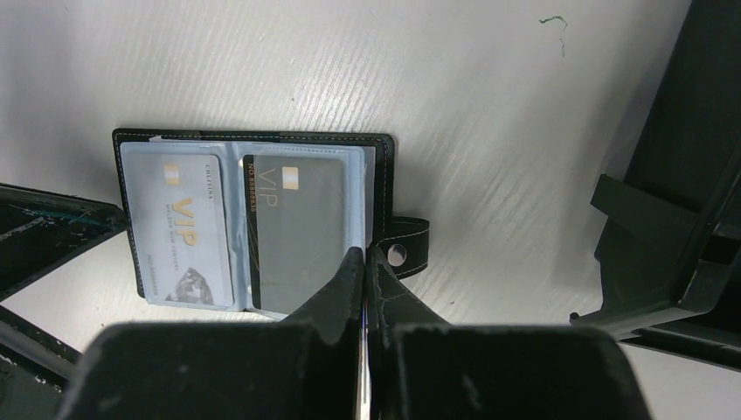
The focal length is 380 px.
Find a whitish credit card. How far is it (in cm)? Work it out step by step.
Position in the image: (173, 181)
Opposite edges: (170, 154), (186, 305)
Size in the image = sqrt((186 - 170)^2 + (305 - 154)^2) = 152 px
True size ≈ 8.5 cm
Depth = focal length * true size / size in the image = 380 * 8.5 / 152 = 21.2 cm
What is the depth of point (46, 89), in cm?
21.4
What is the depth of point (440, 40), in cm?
16.6
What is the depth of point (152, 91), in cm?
20.1
